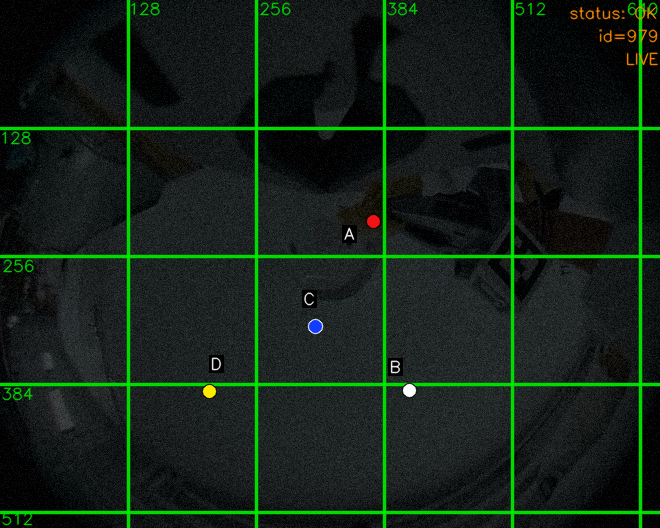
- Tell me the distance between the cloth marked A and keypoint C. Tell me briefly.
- roughly 0.484 m
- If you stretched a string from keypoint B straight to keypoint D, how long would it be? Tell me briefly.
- roughly 0.908 m
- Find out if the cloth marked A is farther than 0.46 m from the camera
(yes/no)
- no
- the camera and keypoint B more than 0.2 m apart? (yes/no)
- yes
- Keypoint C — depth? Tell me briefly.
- About 0.564 m.
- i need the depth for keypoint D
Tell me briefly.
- Depth: 0.506 m.
